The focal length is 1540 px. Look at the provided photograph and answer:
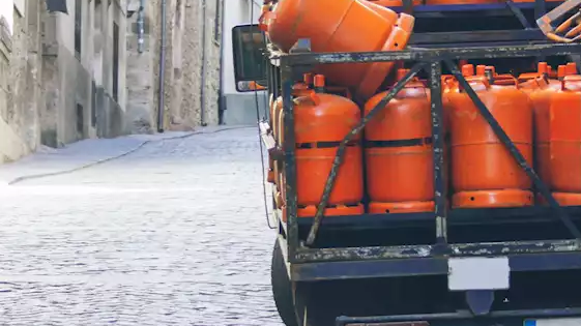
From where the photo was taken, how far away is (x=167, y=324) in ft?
29.0

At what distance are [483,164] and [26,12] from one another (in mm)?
22549

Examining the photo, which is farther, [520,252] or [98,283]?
[98,283]

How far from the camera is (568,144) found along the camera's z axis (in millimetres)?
5943

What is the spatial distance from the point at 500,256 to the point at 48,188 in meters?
13.0

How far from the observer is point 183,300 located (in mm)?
9643

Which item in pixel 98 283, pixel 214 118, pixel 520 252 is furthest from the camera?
pixel 214 118

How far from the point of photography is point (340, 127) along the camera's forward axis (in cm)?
592

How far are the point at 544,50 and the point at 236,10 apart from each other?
177ft

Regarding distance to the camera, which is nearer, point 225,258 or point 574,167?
point 574,167

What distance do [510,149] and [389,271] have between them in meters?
0.66

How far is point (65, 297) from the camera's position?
9.77 m

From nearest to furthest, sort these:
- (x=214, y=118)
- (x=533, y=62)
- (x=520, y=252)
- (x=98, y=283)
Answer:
(x=520, y=252), (x=533, y=62), (x=98, y=283), (x=214, y=118)

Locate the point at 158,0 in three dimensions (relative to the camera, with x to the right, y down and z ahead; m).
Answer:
(-3.63, -4.49, 42.61)

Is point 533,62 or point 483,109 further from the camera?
point 533,62

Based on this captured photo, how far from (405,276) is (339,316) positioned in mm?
303

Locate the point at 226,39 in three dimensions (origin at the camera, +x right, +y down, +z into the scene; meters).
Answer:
(-2.48, -4.76, 59.48)

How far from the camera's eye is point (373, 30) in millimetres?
6207

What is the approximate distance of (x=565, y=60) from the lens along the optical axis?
7.01 m

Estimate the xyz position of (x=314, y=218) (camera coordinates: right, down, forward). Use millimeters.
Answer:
(92, 214, 5899)

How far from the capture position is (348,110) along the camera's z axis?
234 inches

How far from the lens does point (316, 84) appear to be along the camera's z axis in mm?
6001

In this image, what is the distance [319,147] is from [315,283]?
0.55 m
